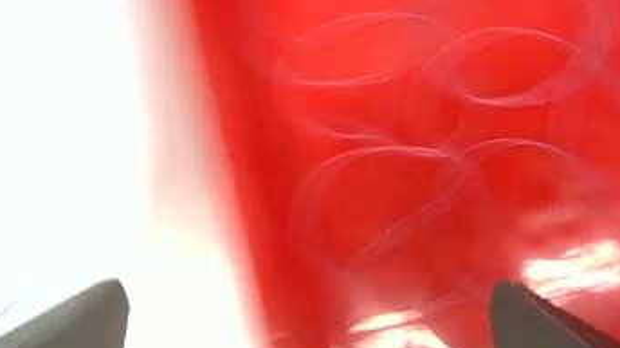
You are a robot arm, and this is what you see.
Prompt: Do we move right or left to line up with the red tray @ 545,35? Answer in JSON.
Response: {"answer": "right"}

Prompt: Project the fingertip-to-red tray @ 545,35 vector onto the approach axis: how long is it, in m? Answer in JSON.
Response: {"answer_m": 0.240}

